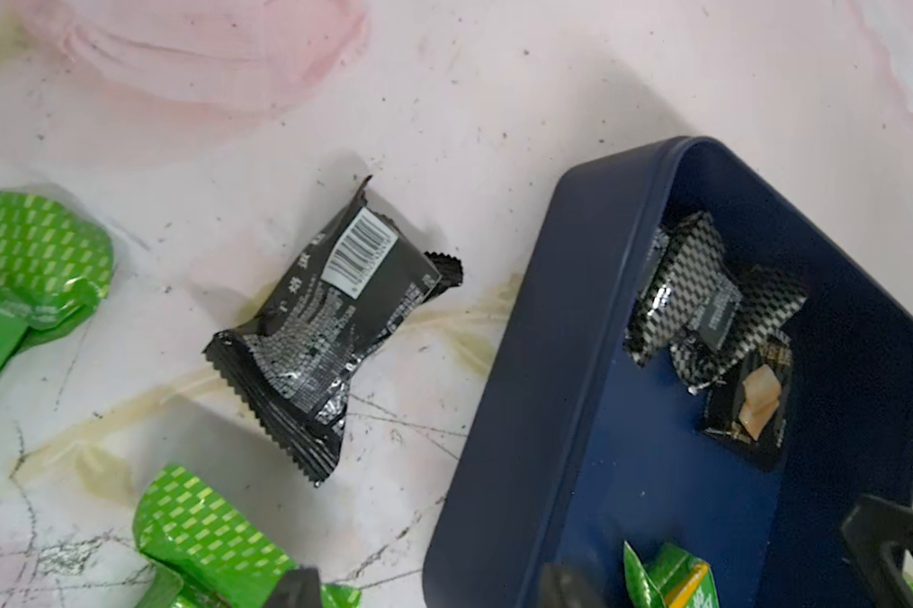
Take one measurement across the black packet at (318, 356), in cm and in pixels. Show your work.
Physical size ≈ 7.0 cm
Edges: (257, 420), (421, 251)
Apparent size = √((421 - 257)² + (420 - 251)²) = 235 px
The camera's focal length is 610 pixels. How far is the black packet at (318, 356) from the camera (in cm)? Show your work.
Depth = focal length · physical size / apparent size = 610 · 7.0 / 235 = 18.2 cm
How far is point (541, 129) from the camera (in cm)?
25.3
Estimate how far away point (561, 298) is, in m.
0.22
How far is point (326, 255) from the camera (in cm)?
18.8
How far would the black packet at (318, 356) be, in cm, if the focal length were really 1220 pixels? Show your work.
Depth = focal length · physical size / apparent size = 1220 · 7.0 / 235 = 36.3 cm
